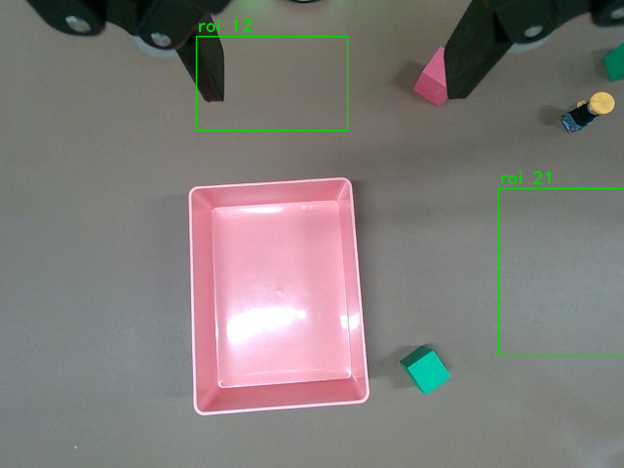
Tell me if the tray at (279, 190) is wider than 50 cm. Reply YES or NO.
NO
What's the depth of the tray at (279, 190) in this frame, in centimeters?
59.7
